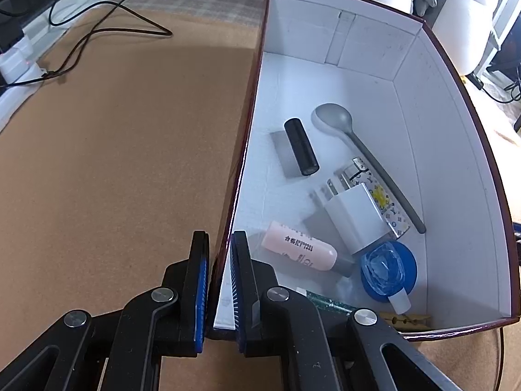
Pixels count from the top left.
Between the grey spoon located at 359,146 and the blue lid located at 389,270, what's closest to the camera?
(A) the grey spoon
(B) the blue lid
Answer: B
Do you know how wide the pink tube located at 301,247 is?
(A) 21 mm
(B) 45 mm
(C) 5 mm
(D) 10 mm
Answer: A
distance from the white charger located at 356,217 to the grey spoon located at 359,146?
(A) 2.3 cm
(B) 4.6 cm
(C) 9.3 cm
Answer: C
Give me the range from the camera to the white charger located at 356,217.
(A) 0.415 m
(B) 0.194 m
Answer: B
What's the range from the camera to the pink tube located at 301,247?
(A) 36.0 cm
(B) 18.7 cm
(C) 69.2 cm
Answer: B
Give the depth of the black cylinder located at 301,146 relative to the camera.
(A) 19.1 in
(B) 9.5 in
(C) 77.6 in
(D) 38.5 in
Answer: B
